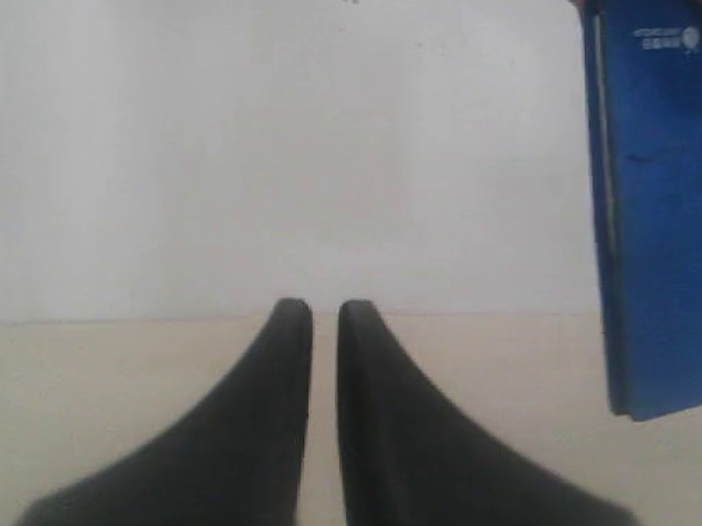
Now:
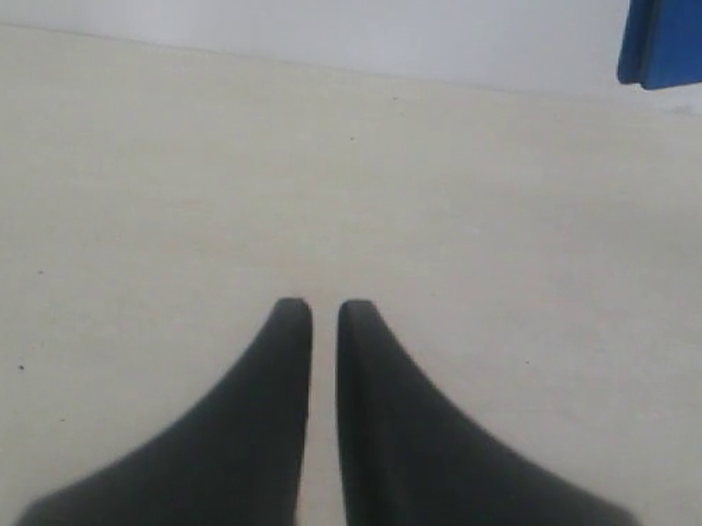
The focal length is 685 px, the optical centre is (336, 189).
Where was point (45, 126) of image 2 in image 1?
[10, 424]
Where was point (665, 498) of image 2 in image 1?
out of view
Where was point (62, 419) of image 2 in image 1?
out of view
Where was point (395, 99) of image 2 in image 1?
hidden
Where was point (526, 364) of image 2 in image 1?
out of view
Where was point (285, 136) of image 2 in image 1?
hidden
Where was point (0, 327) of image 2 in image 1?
out of view
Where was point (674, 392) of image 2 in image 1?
out of view
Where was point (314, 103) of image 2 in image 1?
hidden
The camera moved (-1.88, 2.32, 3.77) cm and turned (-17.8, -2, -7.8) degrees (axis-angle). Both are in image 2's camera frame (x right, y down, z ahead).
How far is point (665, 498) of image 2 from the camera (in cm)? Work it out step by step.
Same point in image 1: out of view, so can't triangulate
Depth ≈ 32.0 cm
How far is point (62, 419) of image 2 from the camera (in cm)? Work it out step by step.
Same point in image 1: out of view, so can't triangulate
Depth ≈ 31.8 cm
